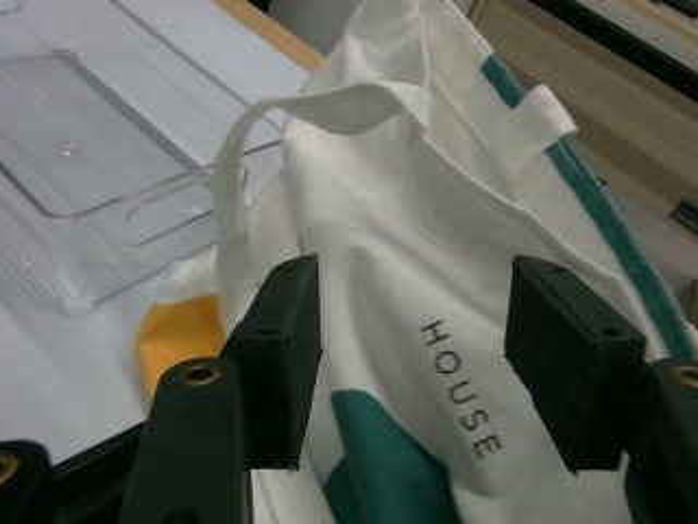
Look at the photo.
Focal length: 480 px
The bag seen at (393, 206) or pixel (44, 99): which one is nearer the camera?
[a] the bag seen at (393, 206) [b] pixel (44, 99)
[a]
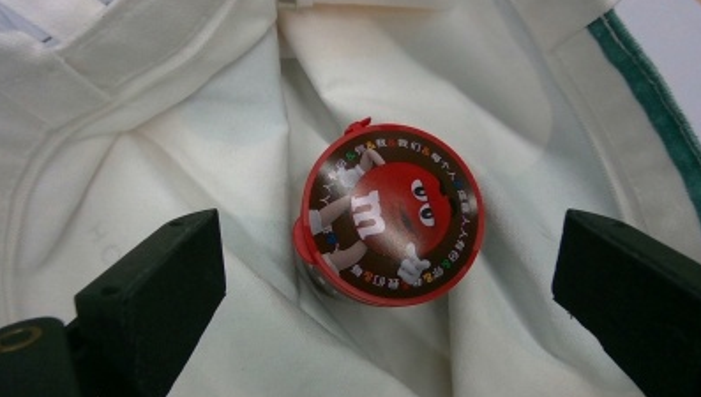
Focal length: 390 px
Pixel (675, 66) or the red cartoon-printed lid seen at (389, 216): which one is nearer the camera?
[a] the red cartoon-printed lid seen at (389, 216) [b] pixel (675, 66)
[a]
